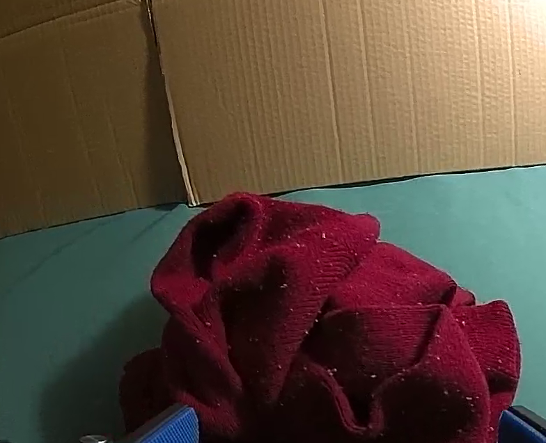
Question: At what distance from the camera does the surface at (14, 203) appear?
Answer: 607 mm

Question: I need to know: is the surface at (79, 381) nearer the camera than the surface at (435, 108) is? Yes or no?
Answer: yes

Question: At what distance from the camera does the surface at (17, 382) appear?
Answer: 451 mm

